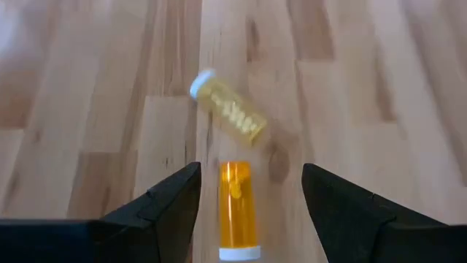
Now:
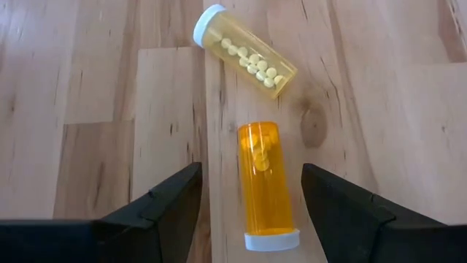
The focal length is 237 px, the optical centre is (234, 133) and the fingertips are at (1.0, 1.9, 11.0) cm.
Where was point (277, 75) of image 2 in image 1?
[252, 124]
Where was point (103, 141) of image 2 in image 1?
[110, 168]
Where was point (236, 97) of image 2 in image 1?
[219, 139]
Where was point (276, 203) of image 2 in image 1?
[245, 224]
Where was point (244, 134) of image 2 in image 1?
[223, 169]
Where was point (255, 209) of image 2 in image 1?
[229, 228]
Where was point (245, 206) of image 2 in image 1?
[222, 226]
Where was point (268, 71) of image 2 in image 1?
[246, 121]
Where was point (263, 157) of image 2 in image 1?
[237, 188]
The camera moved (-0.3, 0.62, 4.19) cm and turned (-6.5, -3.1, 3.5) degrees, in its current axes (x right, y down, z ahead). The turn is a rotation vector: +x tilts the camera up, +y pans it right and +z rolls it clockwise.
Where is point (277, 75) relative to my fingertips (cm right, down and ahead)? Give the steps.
Same point in image 1: (252, 124)
Lens distortion: small
With the camera's turn undone = (252, 124) rotated by (6.5, 3.1, -3.5) degrees = (264, 95)
Parallax in y = 95 − 75 = 20 px
Pixels from centre = 95 − 133 = -38 px
Depth = (focal length × move down − pixels from centre × move ahead) ÷ parallax = (237 × 0.62 − (-38) × 4.19) ÷ 20 = (146.94 − (-159.22)) ÷ 20 = 306.16 ÷ 20 = 15.3 cm
Right of the camera = (x − centre x) × depth ÷ focal length = (277 − 234) × 15.3 ÷ 237 = 2.8 cm
Down from the camera = (y − centre y) × depth ÷ focal length = (75 − 133) × 15.3 ÷ 237 = -3.7 cm
From the fingertips = (right, down, depth) − fingertips = (2.8, -3.7, 15.3) − (1.0, 1.9, 11.0) = (1.8, -5.6, 4.3) cm
Between the fingers? no
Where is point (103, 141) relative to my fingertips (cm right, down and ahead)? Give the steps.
Same point in image 1: (110, 168)
Lens distortion: small
With the camera's turn undone = (110, 168) rotated by (6.5, 3.1, -3.5) degrees = (129, 147)
Parallax in x = 129 − 103 = 26 px
Pixels from centre = 129 − 234 = -105 px
Depth = (focal length × move right − pixels from centre × move ahead) ÷ parallax = (237 × (-0.3) − (-105) × 4.19) ÷ 26 = (-71.1 − (-439.95)) ÷ 26 = 368.85 ÷ 26 = 14.2 cm
Right of the camera ≈ -8.0 cm
Down from the camera ≈ 0.5 cm
From the fingertips = (right, down, depth) − fingertips = (-8.0, 0.5, 14.2) − (1.0, 1.9, 11.0) = (-9.0, -1.4, 3.2) cm
Between the fingers? no
